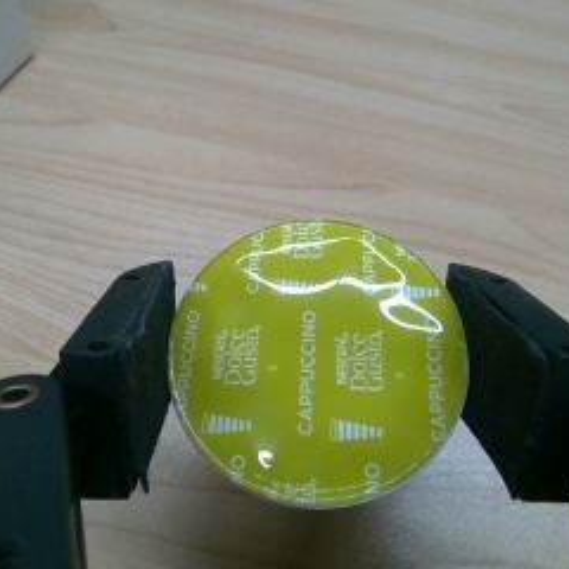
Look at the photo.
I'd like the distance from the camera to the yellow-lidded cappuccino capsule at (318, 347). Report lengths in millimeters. 87
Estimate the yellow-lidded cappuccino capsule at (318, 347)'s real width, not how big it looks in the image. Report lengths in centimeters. 5.0
